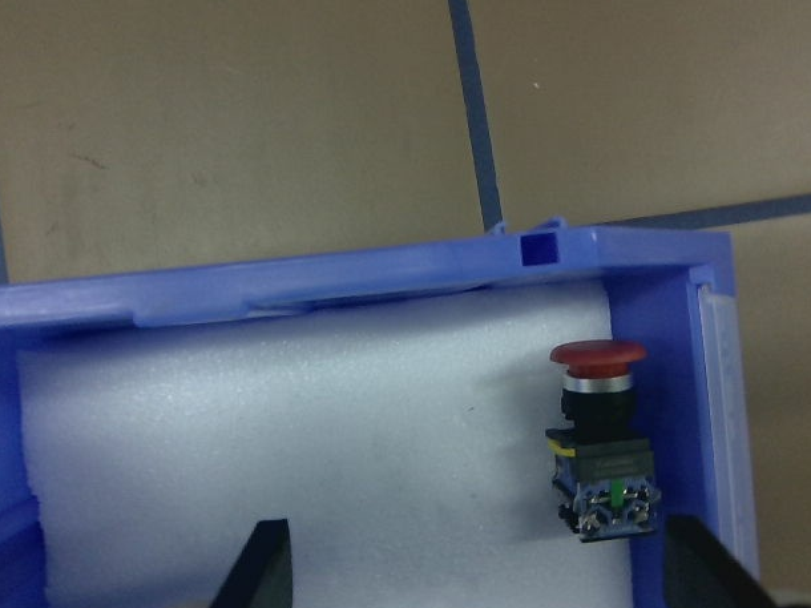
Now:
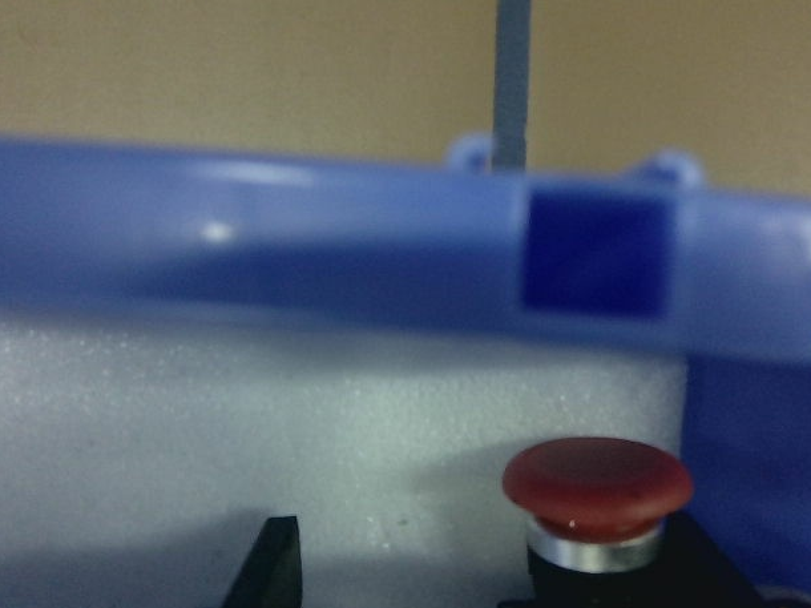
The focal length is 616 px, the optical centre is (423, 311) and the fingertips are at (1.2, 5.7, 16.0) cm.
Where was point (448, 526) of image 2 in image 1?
[496, 407]
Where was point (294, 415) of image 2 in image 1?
[401, 361]
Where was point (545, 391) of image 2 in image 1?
[534, 324]
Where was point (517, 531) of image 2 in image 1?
[540, 401]
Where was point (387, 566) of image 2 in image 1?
[468, 433]
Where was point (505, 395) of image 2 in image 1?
[513, 330]
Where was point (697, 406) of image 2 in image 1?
[615, 317]
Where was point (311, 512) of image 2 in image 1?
[420, 413]
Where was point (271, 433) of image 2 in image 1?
[388, 373]
